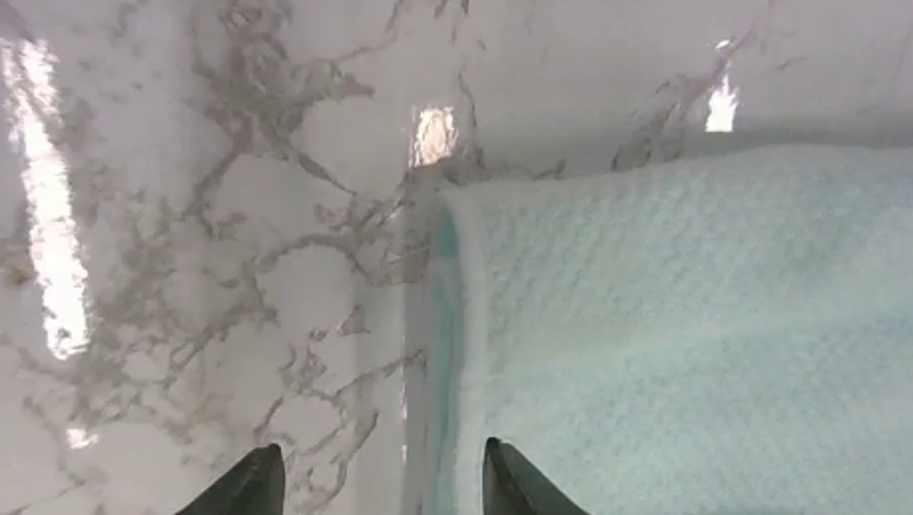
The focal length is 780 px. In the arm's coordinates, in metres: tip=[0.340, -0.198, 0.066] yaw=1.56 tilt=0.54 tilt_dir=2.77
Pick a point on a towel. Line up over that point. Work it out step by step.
Towel: pixel (746, 350)
Where the gripper would land: (344, 379)
Offset right in the image: about 0.097 m
Offset up in the image: about 0.006 m
Image right, in the arm's axes = (cos(yaw), sin(yaw)) = (cos(1.56), sin(1.56)) = (0.011, 1.000)
Image up, in the arm's axes = (-sin(yaw), cos(yaw)) = (-1.000, 0.011)
Move = offset right * image right + offset up * image up = 0.097 * (0.011, 1.000) + 0.006 * (-1.000, 0.011) = (-0.005, 0.097) m
Target = tip + move = (0.340, -0.198) + (-0.005, 0.097) = (0.335, -0.101) m
Distance to move = sqrt((-0.005)^2 + 0.097^2) = 0.097 m
Lined up to begin with (within 0.02 m)? 0.097 >= 0.02, so no
